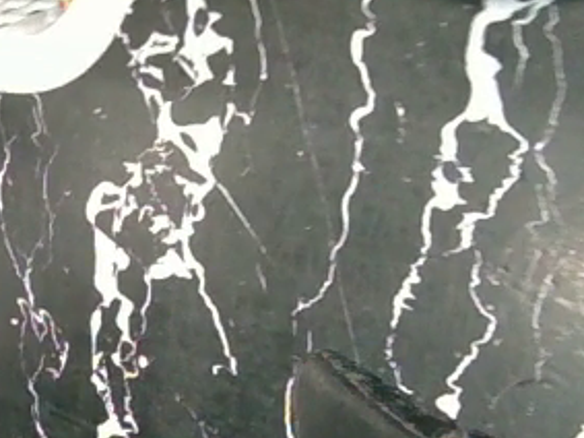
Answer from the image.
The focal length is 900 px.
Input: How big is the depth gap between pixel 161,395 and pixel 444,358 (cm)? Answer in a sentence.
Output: The additional distance from the camera to pixel 161,395, beyond pixel 444,358, is 5.7 centimeters.
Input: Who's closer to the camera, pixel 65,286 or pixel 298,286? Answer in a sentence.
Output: Pixel 65,286 and pixel 298,286 differ in depth, and the closer of them is pixel 298,286.
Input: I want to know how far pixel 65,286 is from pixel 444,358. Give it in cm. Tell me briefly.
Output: Straight-line distance, pixel 65,286 to pixel 444,358: 16.1 centimeters.
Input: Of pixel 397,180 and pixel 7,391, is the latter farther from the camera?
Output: Yes
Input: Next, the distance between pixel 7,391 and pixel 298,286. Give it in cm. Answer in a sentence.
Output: The real-world distance between pixel 7,391 and pixel 298,286 is approximately 16.8 centimeters.
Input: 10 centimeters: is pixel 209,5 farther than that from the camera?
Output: Yes
